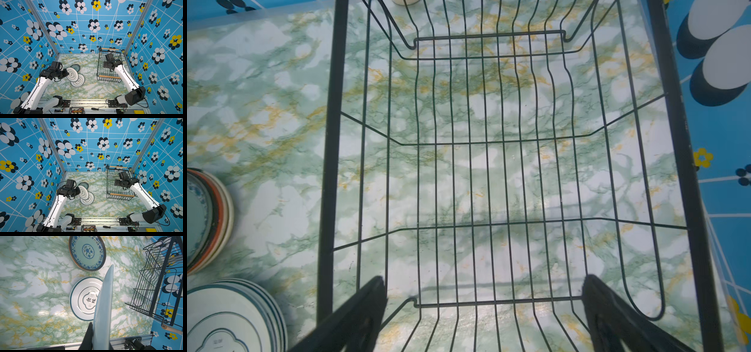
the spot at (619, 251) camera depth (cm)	29.9
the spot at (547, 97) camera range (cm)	33.0
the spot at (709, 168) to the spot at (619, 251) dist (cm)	20.6
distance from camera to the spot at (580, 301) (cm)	29.4
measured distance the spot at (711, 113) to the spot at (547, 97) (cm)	26.7
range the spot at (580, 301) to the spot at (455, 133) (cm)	30.4
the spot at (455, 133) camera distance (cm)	33.1
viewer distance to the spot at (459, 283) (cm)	30.3
